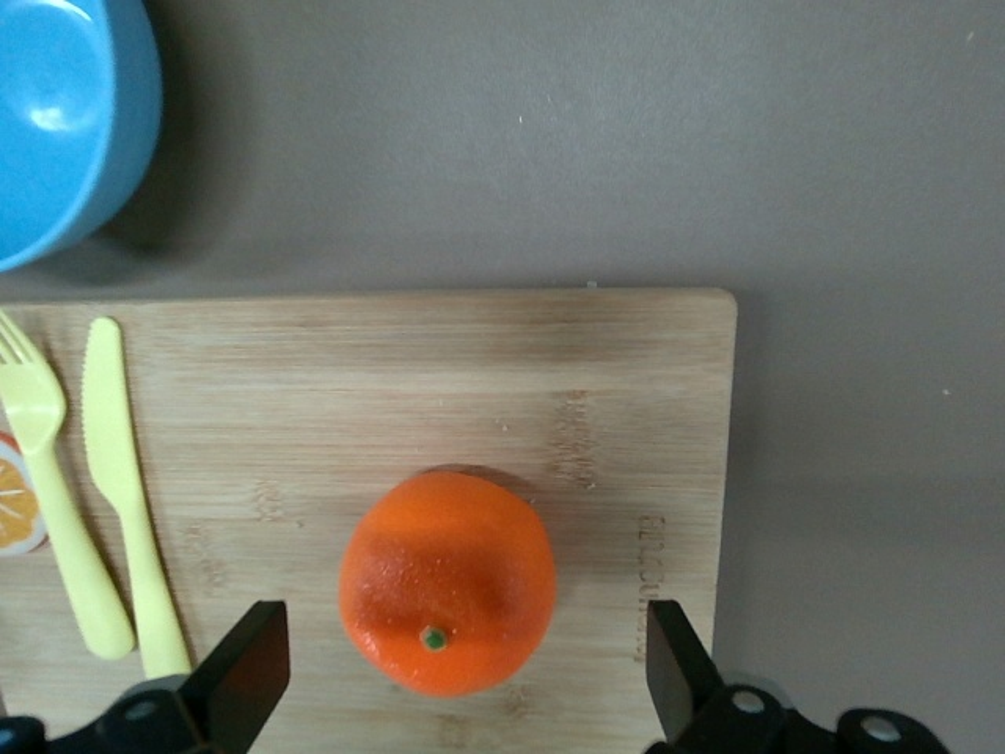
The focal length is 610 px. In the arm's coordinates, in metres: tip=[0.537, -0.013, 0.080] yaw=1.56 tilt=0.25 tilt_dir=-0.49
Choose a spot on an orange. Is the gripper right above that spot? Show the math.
Orange: at (448, 564)
Going straight down, the gripper lands at: (483, 560)
Error right in the image ≈ -0.011 m
Error up in the image ≈ -0.001 m
Image right, in the arm's axes = (cos(yaw), sin(yaw)) = (cos(1.56), sin(1.56)) = (0.011, 1.000)
Image up, in the arm's axes = (-sin(yaw), cos(yaw)) = (-1.000, 0.011)
Move = error right × image right + error up × image up = -0.011 × (0.011, 1.000) + (-0.001) × (-1.000, 0.011) = (0.001, -0.011) m
Target = tip + move = (0.537, -0.013) + (0.001, -0.011) = (0.538, -0.024) m
Distance to move = √(0.001² + (-0.011)²) = 0.011 m
Lined up (within 0.02 m)? 0.011 < 0.02, so yes
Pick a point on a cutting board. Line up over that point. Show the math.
Cutting board: at (285, 412)
Going straight down, the gripper lands at: (483, 560)
Error right in the image ≈ -0.082 m
Error up in the image ≈ 0.030 m
Image right, in the arm's axes = (cos(yaw), sin(yaw)) = (cos(1.56), sin(1.56)) = (0.011, 1.000)
Image up, in the arm's axes = (-sin(yaw), cos(yaw)) = (-1.000, 0.011)
Move = error right × image right + error up × image up = -0.082 × (0.011, 1.000) + 0.030 × (-1.000, 0.011) = (-0.031, -0.082) m
Target = tip + move = (0.537, -0.013) + (-0.031, -0.082) = (0.506, -0.095) m
Distance to move = √((-0.031)² + (-0.082)²) = 0.088 m
Lined up to begin with (within 0.02 m)? 0.088 ≥ 0.02, so no
